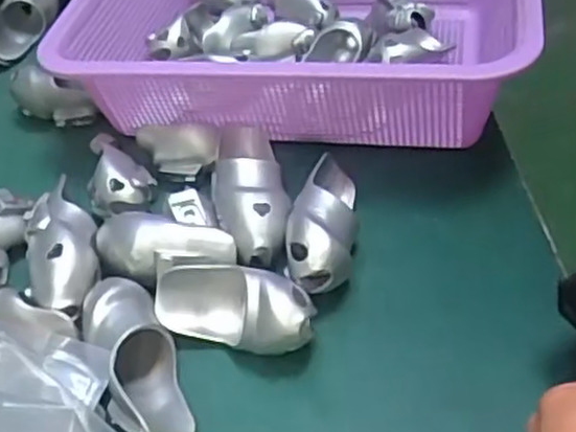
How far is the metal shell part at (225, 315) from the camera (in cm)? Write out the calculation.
Endpoints: (155, 290), (311, 322)
Actual size ≈ 7.8 cm
Size in the image = √((311 − 155)² + (322 − 290)²) = 159 px
Focal length ≈ 740 px
Distance = focal length × actual size / size in the image = 740 × 7.8 / 159 = 36.3 cm
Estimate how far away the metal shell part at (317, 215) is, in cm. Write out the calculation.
Endpoints: (328, 152), (313, 294)
Actual size ≈ 7.8 cm
Size in the image = √((328 − 313)² + (294 − 152)²) = 143 px
Distance = focal length × actual size / size in the image = 740 × 7.8 / 143 = 40.4 cm
